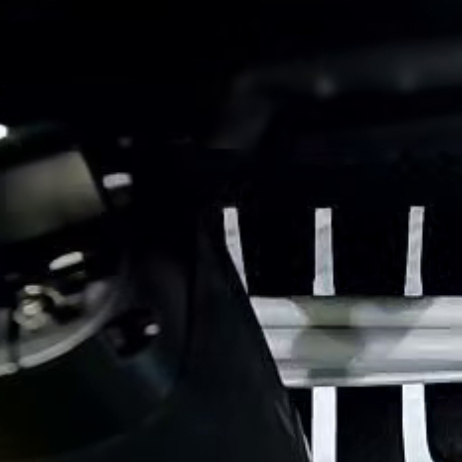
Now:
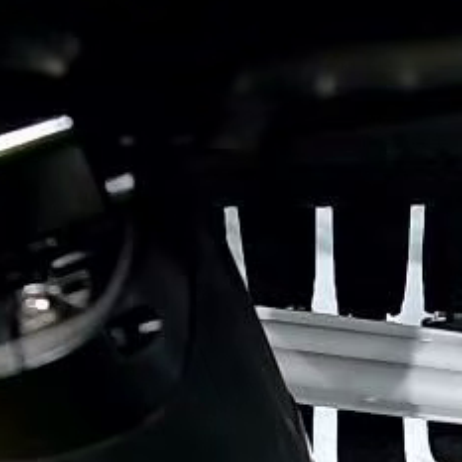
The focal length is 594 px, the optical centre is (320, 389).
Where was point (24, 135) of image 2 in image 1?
moved
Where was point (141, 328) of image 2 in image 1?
on the gripper
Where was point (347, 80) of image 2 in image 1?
on the gripper
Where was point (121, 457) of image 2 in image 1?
on the gripper
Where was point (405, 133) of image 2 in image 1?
on the gripper
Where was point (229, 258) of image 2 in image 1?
on the gripper
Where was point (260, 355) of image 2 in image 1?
on the gripper
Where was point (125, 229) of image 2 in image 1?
on the gripper
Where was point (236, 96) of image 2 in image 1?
on the gripper
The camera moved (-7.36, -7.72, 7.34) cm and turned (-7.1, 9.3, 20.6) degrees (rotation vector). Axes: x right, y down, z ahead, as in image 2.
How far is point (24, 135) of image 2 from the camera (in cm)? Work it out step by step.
Same point in image 1: it moved, so can't triangulate
Estimated depth ≈ 5.3 cm
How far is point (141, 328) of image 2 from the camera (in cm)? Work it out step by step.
Same point in image 1: it moves with the camera, so can't triangulate
Estimated depth ≈ 5.7 cm
